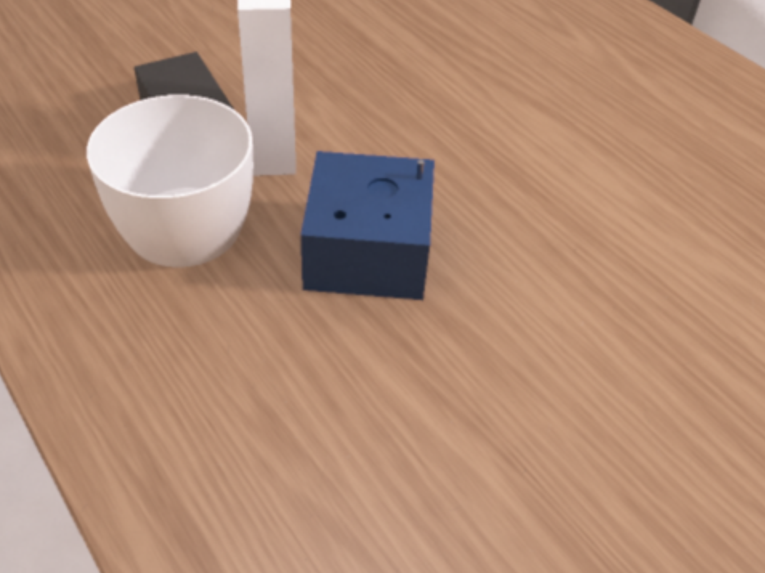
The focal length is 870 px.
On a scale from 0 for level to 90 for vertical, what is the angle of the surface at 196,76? 0°.
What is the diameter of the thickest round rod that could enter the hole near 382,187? 0.022 m.
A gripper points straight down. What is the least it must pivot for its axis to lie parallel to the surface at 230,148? 7°.
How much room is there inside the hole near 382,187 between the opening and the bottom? 0.003 m.
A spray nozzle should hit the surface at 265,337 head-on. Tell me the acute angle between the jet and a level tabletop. 90°.
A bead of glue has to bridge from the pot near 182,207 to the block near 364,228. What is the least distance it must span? 0.043 m.
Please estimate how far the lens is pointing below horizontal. 47°.
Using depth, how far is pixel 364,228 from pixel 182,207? 0.124 m.
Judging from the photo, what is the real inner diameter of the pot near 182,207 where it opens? 0.112 m.
